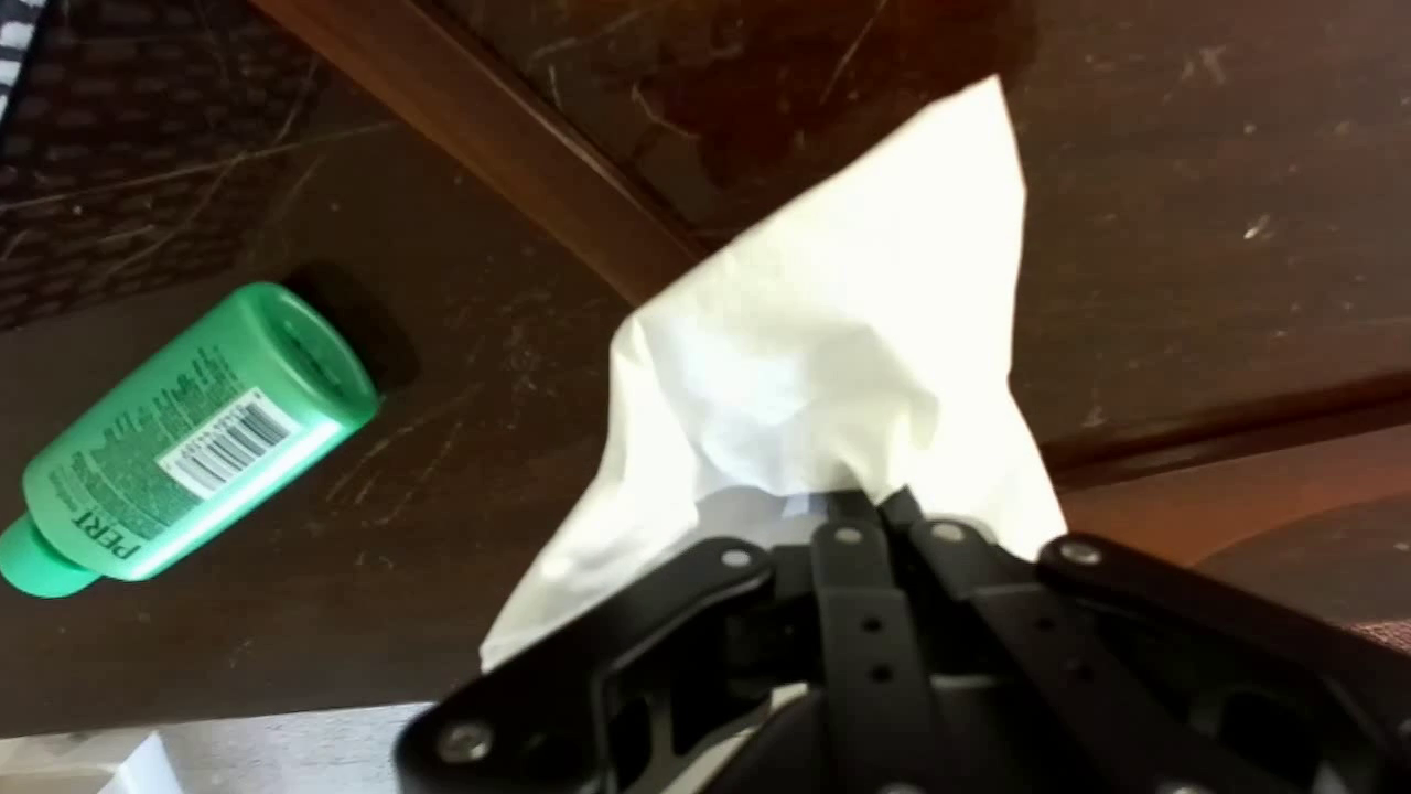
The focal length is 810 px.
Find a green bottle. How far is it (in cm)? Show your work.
Location: (193, 441)
Edge pixels: (117, 385), (228, 527)
Span in the image = √((228 - 117)² + (527 - 385)²) = 180 px
Real span ≈ 3.9 cm
Distance from the camera = focal length × real span / span in the image = 810 × 3.9 / 180 = 17.6 cm
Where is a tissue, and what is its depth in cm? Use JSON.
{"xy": [838, 342], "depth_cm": 13.6}
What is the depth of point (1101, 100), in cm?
16.3
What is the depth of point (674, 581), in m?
0.12
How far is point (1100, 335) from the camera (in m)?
0.18
